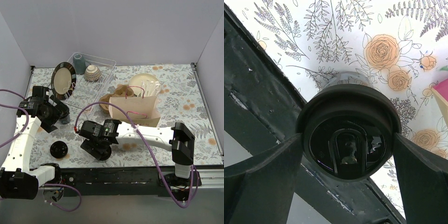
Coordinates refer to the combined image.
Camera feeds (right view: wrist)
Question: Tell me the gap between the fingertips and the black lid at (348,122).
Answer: approx. 0.021 m

